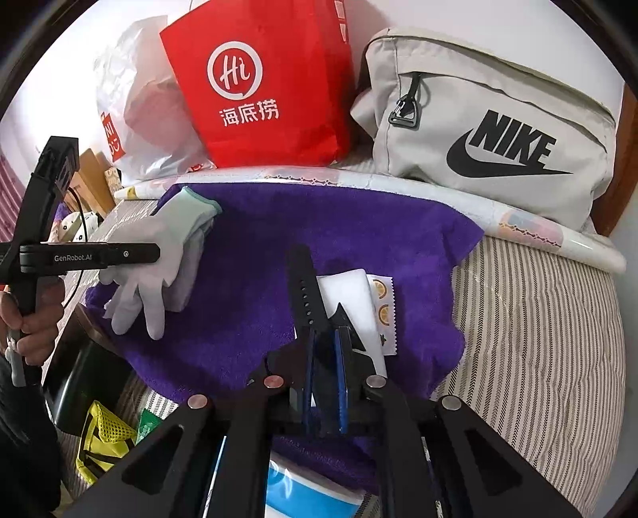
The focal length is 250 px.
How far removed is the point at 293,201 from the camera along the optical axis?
0.771ft

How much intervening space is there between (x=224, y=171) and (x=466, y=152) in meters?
0.28

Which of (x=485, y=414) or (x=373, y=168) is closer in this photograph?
(x=485, y=414)

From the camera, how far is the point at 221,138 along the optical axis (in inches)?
12.19

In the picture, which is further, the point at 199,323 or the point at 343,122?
the point at 343,122

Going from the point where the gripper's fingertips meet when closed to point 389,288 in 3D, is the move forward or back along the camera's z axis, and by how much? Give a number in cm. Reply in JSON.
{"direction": "forward", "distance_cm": 5.6}

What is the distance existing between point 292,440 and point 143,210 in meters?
0.44

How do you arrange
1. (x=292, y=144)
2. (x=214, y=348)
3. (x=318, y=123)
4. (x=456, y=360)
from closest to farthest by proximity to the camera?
(x=456, y=360)
(x=214, y=348)
(x=318, y=123)
(x=292, y=144)

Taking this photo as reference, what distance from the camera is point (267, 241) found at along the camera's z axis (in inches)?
9.34

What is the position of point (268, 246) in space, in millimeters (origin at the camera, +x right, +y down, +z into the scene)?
(-54, -24, 233)

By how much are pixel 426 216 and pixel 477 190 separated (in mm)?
76

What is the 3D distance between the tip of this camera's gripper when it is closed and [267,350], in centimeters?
6.5

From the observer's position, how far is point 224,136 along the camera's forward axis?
0.995 ft

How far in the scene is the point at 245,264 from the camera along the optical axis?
0.737 ft

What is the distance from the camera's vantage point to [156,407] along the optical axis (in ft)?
0.50

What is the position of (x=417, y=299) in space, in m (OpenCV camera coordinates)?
(0.062, 0.019, 0.154)

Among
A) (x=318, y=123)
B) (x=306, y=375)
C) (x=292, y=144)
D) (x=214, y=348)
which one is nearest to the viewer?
(x=306, y=375)

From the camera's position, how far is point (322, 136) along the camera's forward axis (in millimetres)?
270

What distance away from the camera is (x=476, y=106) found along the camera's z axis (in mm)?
156

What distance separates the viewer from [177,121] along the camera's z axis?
297 millimetres

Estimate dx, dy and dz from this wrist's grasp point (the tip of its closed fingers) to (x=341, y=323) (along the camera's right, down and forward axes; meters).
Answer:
(0.009, -0.007, 0.007)

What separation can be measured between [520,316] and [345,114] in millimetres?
296

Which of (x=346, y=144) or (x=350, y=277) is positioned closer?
(x=350, y=277)

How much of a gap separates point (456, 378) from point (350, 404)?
11.9 cm

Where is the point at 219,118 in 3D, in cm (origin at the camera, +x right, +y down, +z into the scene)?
(-15.0, -21.8, 27.7)

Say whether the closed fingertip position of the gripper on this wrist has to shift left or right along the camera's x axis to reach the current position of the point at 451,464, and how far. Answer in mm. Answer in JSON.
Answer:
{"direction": "right", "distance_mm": 32}

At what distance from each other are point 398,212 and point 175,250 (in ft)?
0.68
